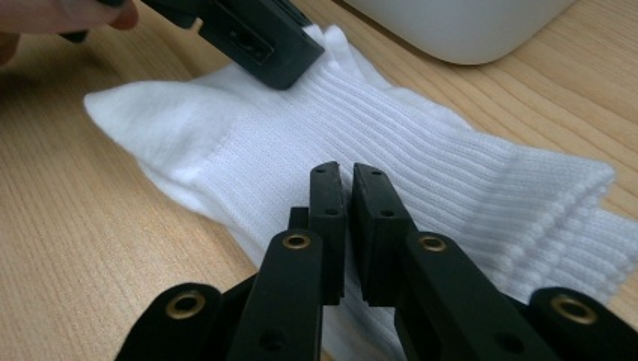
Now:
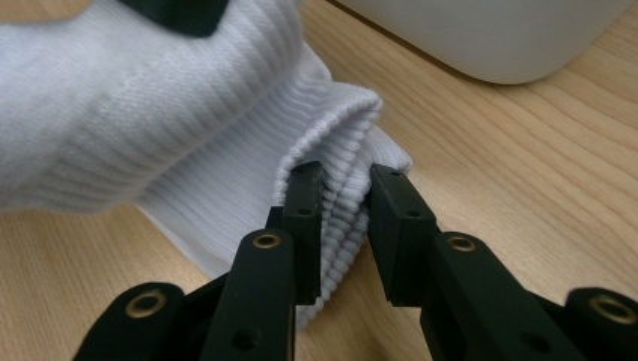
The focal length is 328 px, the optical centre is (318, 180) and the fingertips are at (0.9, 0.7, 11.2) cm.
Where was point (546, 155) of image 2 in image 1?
[494, 128]
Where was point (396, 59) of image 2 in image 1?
[365, 37]
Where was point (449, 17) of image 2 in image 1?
out of view
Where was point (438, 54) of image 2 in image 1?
[403, 33]
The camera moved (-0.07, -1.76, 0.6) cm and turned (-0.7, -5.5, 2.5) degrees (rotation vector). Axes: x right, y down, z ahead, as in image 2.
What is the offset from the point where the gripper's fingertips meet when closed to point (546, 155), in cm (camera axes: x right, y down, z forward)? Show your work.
Same point in image 1: (494, 128)
Lens distortion: small
With the camera's turn undone = (494, 128) rotated by (0.7, 5.5, -2.5) degrees = (535, 112)
Parallax in y = 112 - 155 = -43 px
Pixels from centre = 112 - 180 = -68 px
Depth = (focal length · move down - pixels from centre · move ahead) / parallax = (328 · (-1.76) - (-68) · 0.6) / (-43) = (-577.28 - (-40.8)) / (-43) = -536.48 / (-43) = 12.5 cm
Right of the camera = (x - centre x) · depth / focal length = (546 - 318) · 12.5 / 328 = 8.7 cm
Down from the camera = (y - centre y) · depth / focal length = (155 - 180) · 12.5 / 328 = -1.0 cm
Offset = (right, down, depth) - fingertips = (8.7, -1.0, 12.5) - (0.9, 0.7, 11.2) = (7.8, -1.7, 1.3) cm
Would the fingertips close on that exact spot? no
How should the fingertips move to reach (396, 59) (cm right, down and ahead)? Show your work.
Same point in image 1: (365, 37)
Lens distortion: small
With the camera's turn undone = (365, 37) rotated by (0.7, 5.5, -2.5) degrees = (391, 27)
Parallax in y = 27 - 59 = -32 px
Pixels from centre = 27 - 180 = -153 px
Depth = (focal length · move down - pixels from centre · move ahead) / parallax = (328 · (-1.76) - (-153) · 0.6) / (-32) = (-577.28 - (-91.8)) / (-32) = -485.48 / (-32) = 15.2 cm
Right of the camera = (x - centre x) · depth / focal length = (396 - 318) · 15.2 / 328 = 3.6 cm
Down from the camera = (y - centre y) · depth / focal length = (59 - 180) · 15.2 / 328 = -5.6 cm
Offset = (right, down, depth) - fingertips = (3.6, -5.6, 15.2) - (0.9, 0.7, 11.2) = (2.7, -6.3, 4.0) cm
Would the fingertips close on that exact spot? no
